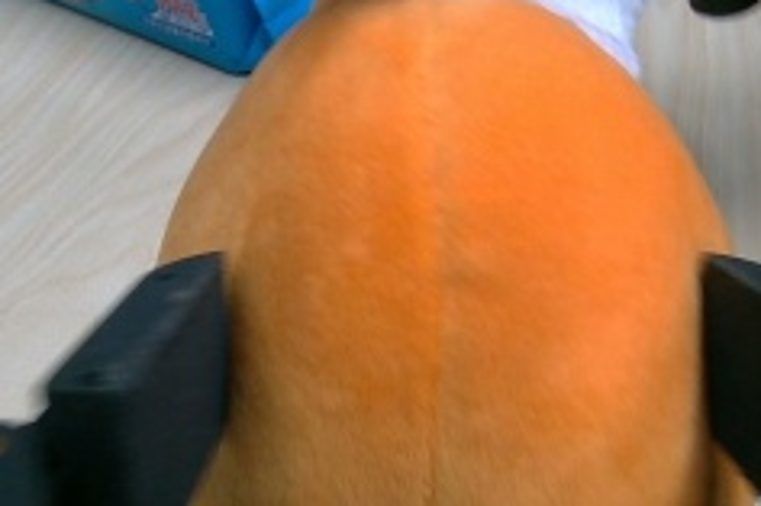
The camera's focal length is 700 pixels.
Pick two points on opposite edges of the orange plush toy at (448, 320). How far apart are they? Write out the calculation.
Physical span ≈ 5.7 cm
Endpoints: (237, 330), (694, 309)
Span in the image = √((694 − 237)² + (330 − 309)²) = 457 px
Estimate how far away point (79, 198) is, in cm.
24.3
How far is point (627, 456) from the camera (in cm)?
7.6
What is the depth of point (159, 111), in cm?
27.9
